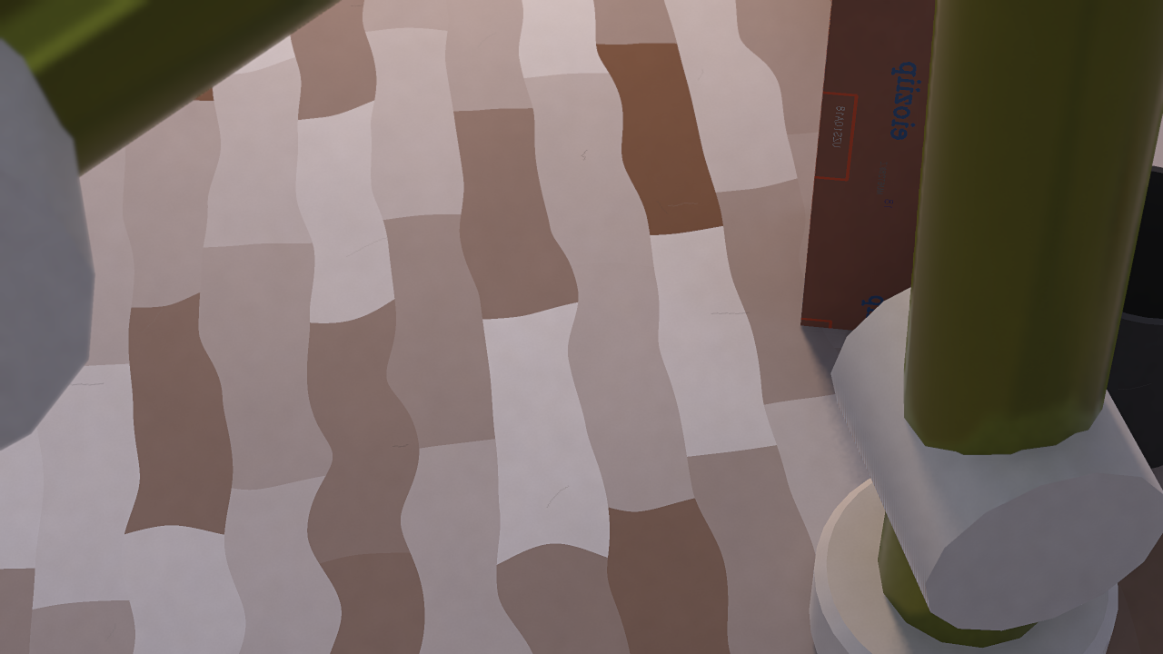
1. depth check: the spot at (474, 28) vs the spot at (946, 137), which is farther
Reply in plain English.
From the camera's viewpoint, the farther of the spot at (474, 28) and the spot at (946, 137) is the spot at (474, 28).
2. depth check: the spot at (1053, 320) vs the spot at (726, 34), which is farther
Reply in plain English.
From the camera's viewpoint, the farther of the spot at (1053, 320) and the spot at (726, 34) is the spot at (726, 34).
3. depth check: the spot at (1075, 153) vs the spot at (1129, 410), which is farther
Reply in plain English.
From the camera's viewpoint, the farther of the spot at (1075, 153) and the spot at (1129, 410) is the spot at (1129, 410).
